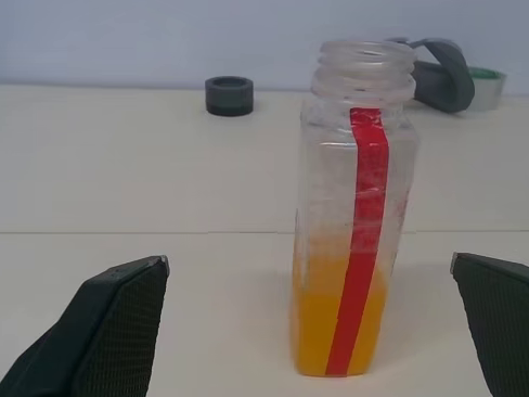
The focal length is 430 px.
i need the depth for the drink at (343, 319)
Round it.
Roughly 7 inches.
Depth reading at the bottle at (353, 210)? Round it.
That's 6 inches.
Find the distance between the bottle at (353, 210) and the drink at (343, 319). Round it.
approx 2 inches
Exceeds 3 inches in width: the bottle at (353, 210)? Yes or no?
no
